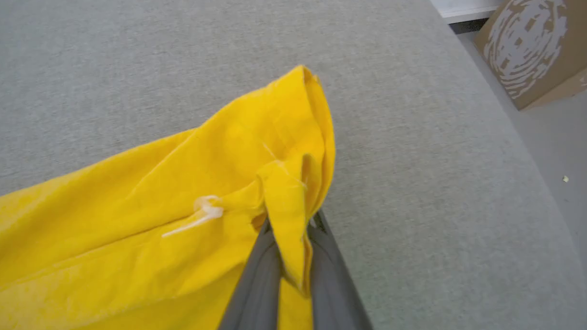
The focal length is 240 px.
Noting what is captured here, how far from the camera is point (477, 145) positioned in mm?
165

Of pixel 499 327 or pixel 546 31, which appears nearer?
pixel 499 327

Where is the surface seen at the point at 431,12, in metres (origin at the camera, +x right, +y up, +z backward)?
(0.128, 0.142, -0.213)

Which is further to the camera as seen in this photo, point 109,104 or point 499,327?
point 109,104

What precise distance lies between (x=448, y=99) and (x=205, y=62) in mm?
184

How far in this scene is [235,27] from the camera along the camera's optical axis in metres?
0.188

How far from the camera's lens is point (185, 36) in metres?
0.183

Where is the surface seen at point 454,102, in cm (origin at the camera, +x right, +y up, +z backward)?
(12.2, 4.7, -17.5)

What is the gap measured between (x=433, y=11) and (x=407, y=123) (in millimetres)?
134

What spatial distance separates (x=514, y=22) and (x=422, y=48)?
0.557m

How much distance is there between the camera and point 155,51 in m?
0.177

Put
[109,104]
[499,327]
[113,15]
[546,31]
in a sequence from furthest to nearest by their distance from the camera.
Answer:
[546,31] > [113,15] > [109,104] > [499,327]

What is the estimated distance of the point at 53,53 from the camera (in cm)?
17.7

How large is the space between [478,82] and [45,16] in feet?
1.232

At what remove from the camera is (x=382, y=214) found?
144 millimetres

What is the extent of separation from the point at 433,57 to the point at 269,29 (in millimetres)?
136

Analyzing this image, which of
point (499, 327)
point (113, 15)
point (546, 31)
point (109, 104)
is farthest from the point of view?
point (546, 31)

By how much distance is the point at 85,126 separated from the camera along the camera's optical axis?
0.153 metres

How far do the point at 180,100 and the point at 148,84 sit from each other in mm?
28

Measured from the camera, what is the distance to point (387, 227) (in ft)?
0.466

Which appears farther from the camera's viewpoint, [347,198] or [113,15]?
[113,15]

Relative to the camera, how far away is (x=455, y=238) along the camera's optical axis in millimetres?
143

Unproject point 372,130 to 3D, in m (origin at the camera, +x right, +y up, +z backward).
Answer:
(0.054, 0.023, -0.161)
